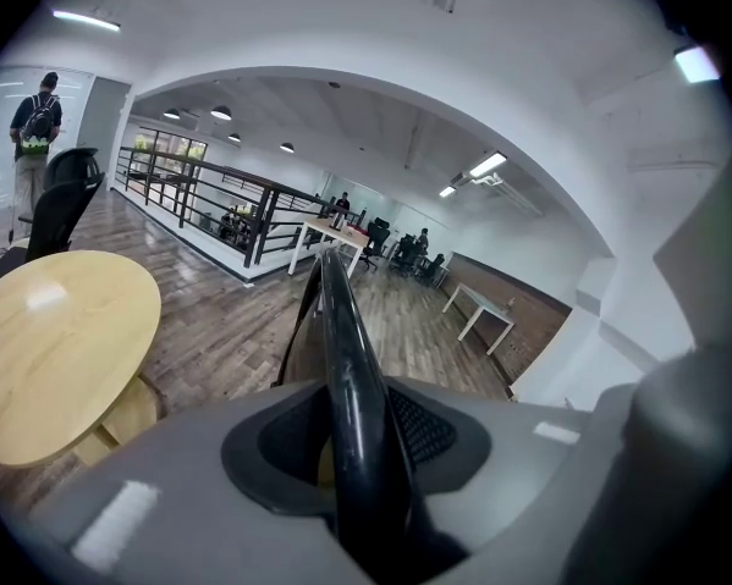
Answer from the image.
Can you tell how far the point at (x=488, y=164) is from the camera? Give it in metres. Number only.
2.423
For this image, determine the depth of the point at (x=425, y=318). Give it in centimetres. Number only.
311.7
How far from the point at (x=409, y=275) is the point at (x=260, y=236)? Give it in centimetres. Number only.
448.9
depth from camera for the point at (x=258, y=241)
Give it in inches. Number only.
68.0
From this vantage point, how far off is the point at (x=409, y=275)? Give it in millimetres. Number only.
5478
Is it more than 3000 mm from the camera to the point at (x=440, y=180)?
Yes.
